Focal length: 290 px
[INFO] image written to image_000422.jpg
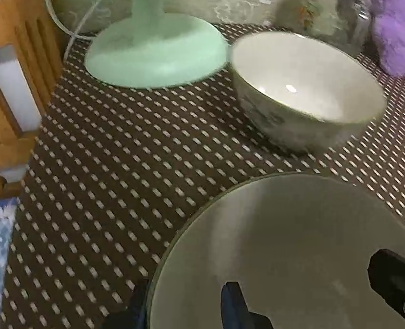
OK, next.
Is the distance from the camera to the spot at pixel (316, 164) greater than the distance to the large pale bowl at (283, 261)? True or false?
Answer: true
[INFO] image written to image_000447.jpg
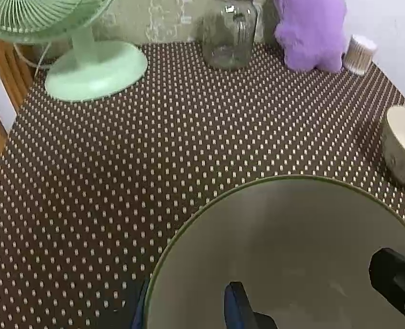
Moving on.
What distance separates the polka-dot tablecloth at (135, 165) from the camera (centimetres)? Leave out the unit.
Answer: 32.2
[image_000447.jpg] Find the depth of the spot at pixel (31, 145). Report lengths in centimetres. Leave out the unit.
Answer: 33.9
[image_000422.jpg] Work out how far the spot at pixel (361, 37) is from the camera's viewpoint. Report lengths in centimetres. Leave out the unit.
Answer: 30.1
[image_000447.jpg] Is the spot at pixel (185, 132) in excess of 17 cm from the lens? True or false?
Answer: true
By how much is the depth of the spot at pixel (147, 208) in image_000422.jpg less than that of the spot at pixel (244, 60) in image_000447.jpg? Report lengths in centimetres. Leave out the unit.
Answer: 25.5
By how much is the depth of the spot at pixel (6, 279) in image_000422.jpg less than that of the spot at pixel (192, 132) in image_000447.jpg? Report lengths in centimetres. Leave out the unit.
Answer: 20.7
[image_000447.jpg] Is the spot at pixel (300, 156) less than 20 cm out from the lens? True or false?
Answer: false
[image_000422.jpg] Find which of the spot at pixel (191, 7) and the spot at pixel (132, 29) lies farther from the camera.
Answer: spot at pixel (191, 7)
